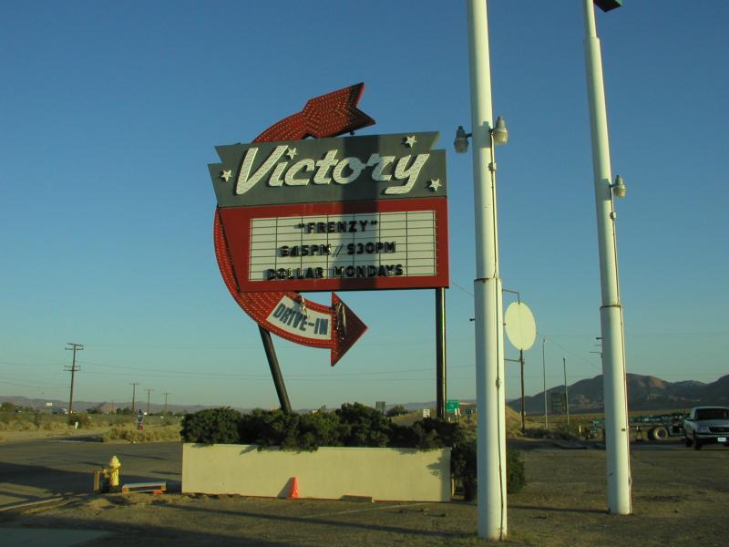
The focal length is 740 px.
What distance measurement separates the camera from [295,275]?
16.3 metres

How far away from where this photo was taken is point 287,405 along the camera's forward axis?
53.2ft

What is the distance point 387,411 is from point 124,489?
45.1 metres

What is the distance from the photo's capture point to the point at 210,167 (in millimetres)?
17312

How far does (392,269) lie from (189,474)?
231 inches

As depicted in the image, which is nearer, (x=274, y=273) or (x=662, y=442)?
(x=274, y=273)

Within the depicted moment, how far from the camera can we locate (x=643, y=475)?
18.7 metres

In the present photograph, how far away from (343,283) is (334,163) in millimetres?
2736

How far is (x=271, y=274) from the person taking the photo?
1653 cm

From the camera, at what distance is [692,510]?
1227cm

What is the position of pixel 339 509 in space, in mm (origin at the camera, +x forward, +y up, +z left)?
(12750, -4076, 434)

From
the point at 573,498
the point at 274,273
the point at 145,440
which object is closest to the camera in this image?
the point at 573,498

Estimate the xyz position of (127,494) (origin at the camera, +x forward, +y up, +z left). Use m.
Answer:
(14.47, -4.34, 4.66)

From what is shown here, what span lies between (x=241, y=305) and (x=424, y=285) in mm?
4236

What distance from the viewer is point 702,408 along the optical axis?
98.4 ft

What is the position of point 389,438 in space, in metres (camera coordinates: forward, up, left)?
(14.41, -3.22, -0.49)

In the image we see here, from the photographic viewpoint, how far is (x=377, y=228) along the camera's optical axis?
16.0 m

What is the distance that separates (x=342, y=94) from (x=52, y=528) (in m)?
11.0

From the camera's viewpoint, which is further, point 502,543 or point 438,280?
point 438,280

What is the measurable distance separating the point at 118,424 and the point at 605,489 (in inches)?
2674

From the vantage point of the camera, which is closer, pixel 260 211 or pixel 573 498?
pixel 573 498

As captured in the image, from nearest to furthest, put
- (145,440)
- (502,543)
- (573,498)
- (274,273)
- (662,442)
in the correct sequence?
(502,543) → (573,498) → (274,273) → (662,442) → (145,440)

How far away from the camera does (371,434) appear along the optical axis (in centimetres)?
1441
